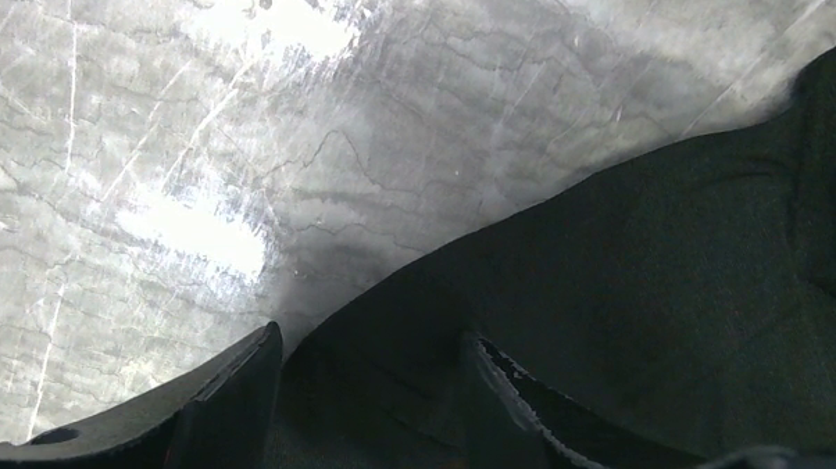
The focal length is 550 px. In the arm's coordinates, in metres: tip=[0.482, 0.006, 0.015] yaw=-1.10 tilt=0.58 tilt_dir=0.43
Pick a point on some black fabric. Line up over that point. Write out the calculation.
Black fabric: at (614, 286)
Where the gripper would land: (368, 335)
Error right in the image ≈ 0.066 m
Error up in the image ≈ 0.016 m
Image right, in the arm's axes = (cos(yaw), sin(yaw)) = (cos(-1.10), sin(-1.10)) = (0.454, -0.891)
Image up, in the arm's axes = (-sin(yaw), cos(yaw)) = (0.891, 0.454)
Move = error right · image right + error up · image up = 0.066 · (0.454, -0.891) + 0.016 · (0.891, 0.454) = (0.044, -0.052) m
Target = tip + move = (0.482, 0.006) + (0.044, -0.052) = (0.526, -0.046) m
Length of the move = √(0.044² + (-0.052)²) = 0.068 m
Lined up before moving (within 0.02 m)? 0.068 ≥ 0.02, so no
